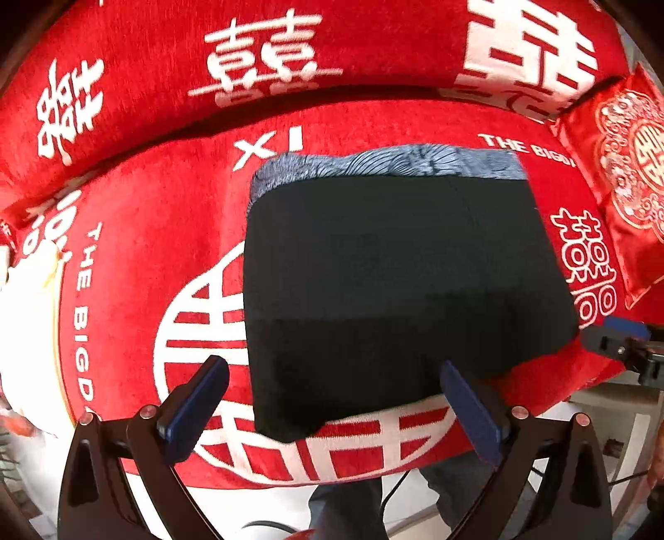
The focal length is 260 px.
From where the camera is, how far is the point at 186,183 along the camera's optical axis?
282 mm

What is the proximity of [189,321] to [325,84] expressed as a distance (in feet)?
1.096

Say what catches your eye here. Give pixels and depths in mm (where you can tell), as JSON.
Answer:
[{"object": "red embroidered cushion", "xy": [623, 165]}, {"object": "grey patterned band", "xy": [390, 164]}, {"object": "black pants", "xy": [394, 283], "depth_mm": 155}]

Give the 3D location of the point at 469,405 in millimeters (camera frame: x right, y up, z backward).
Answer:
(52, -46, -79)

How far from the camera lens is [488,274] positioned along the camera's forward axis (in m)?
0.156

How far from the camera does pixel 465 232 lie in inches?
6.39

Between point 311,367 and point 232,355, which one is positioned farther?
point 232,355

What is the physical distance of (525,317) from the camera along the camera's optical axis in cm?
14.8

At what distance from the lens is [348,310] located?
15.2 cm

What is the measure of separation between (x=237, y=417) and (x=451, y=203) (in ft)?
0.880

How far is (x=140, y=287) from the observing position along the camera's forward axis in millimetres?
231

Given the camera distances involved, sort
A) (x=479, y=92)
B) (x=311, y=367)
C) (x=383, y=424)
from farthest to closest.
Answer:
1. (x=479, y=92)
2. (x=383, y=424)
3. (x=311, y=367)

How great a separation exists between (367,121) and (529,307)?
0.930 ft

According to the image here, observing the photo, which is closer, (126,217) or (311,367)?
(311,367)

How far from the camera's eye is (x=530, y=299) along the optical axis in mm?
151

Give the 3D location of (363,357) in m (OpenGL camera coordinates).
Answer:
(0.018, -0.044, -0.146)

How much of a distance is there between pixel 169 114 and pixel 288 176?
9.94 inches

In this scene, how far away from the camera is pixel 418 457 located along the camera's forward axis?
0.688 feet
